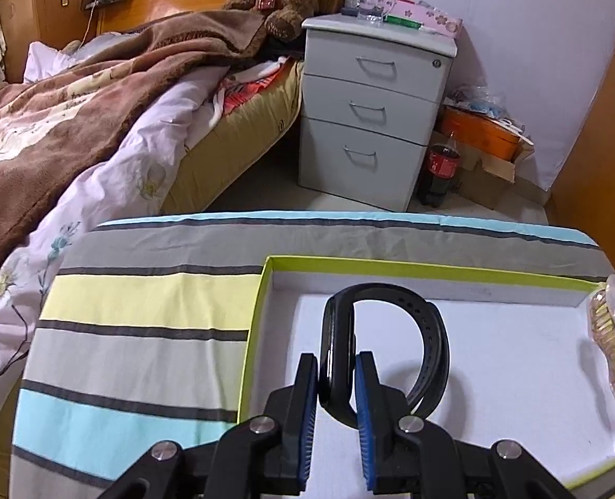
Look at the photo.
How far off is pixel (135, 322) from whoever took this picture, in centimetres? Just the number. 19.4
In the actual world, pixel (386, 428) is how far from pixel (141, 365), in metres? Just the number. 0.166
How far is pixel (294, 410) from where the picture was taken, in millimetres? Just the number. 78
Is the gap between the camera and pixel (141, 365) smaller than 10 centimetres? no
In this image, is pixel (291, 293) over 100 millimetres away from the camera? yes
